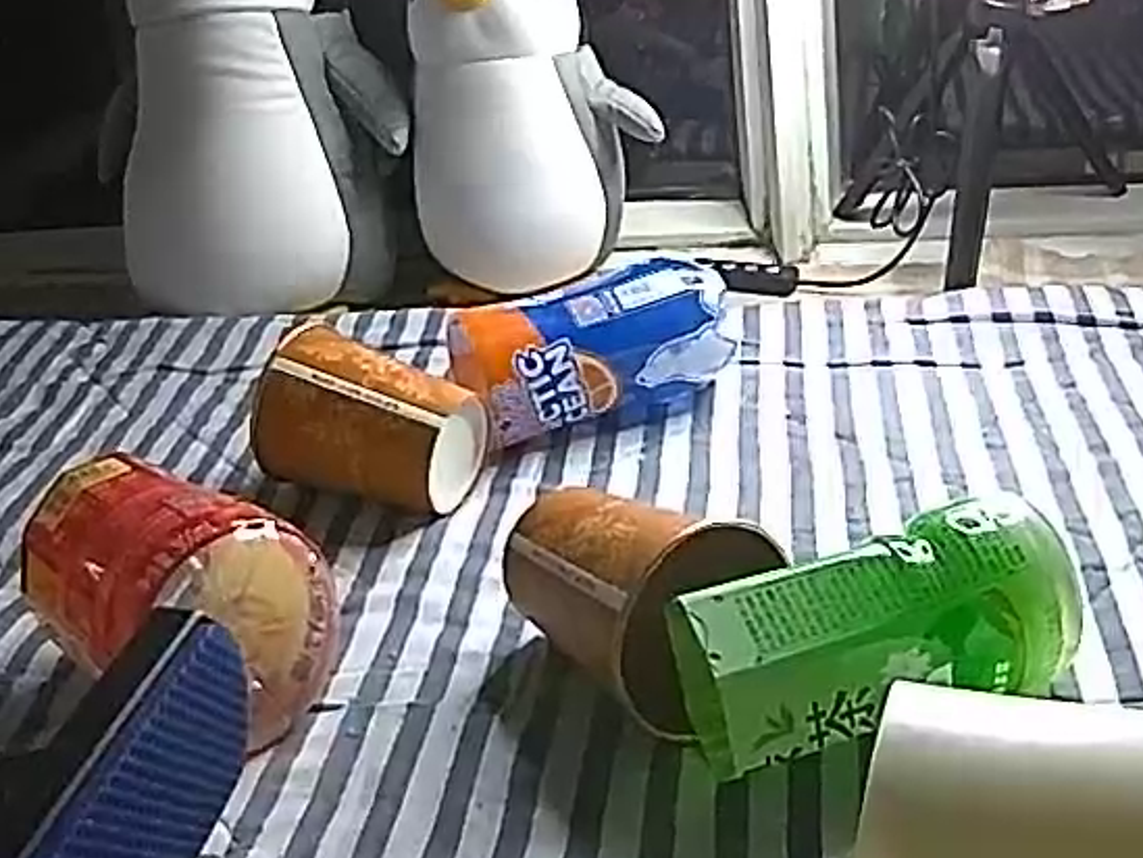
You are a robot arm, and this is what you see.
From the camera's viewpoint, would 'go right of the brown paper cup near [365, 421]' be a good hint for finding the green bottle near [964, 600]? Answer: Yes.
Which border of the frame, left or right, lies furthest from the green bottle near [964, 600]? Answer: Left.
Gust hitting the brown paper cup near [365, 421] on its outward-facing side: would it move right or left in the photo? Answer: Right.
